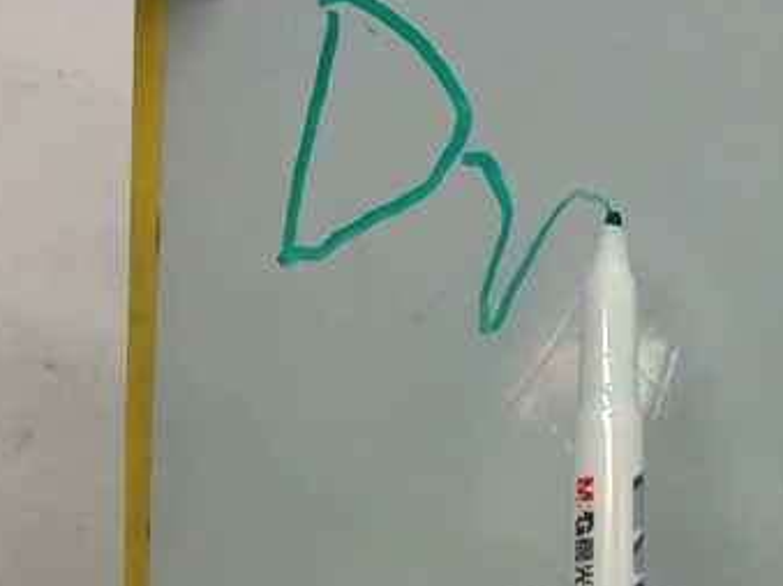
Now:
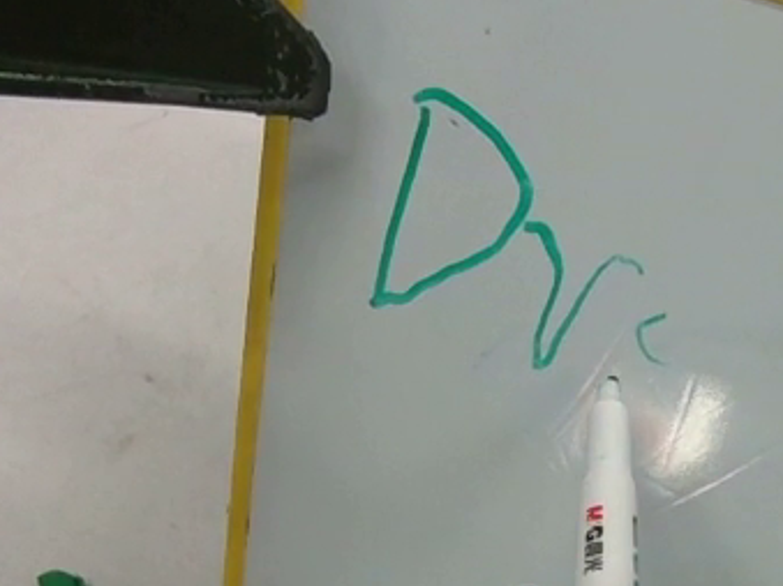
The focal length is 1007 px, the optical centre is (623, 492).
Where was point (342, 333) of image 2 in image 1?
[250, 297]
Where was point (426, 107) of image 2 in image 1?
[334, 11]
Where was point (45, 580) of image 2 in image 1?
out of view
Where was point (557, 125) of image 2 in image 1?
[500, 29]
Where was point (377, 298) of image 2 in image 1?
[287, 254]
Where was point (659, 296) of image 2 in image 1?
[632, 238]
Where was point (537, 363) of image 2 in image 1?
[485, 325]
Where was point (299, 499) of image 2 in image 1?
[209, 498]
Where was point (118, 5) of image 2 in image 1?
moved
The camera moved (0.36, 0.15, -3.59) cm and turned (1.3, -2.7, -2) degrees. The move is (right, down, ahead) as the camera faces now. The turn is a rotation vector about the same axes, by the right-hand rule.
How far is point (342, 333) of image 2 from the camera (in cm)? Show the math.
Match in image 1: (250, 297)
Lens distortion: small
Without the rotation = (250, 297) rotated by (-1.3, 2.7, 2) degrees = (311, 312)
Shift in x = 311 − 342 = -31 px
Pixels from centre = 311 − 623 = -312 px
Depth = (focal length × move right − pixels from centre × move ahead) ÷ shift = (1007 × 0.36 − (-312) × (-3.59)) ÷ (-31) = (362.52 − 1120.08) ÷ (-31) = -757.56 ÷ (-31) = 24.4 cm
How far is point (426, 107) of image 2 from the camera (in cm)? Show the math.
Match in image 1: (334, 11)
Lens distortion: small
Without the rotation = (334, 11) rotated by (-1.3, 2.7, 2) degrees = (404, 36)
Shift in y = 36 − 107 = -71 px
Pixels from centre = 36 − 492 = -456 px
Depth = (focal length × move down − pixels from centre × move ahead) ÷ shift = (1007 × 0.15 − (-456) × (-3.59)) ÷ (-71) = (151.05 − 1637.04) ÷ (-71) = -1485.99 ÷ (-71) = 20.9 cm
